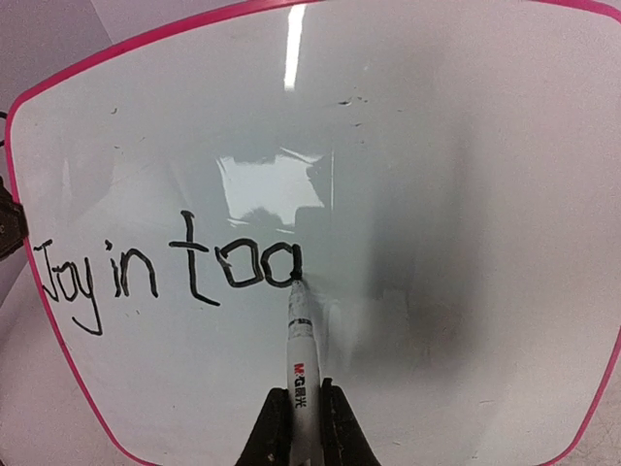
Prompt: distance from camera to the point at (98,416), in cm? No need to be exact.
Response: 20 cm

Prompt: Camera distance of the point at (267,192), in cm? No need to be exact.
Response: 13 cm

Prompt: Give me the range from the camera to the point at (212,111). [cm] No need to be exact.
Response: 13 cm

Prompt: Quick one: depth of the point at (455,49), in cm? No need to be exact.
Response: 11 cm

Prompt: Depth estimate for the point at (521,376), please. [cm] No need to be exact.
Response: 14 cm

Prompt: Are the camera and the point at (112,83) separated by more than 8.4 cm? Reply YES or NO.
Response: YES

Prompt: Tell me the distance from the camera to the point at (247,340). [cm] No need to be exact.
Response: 16 cm

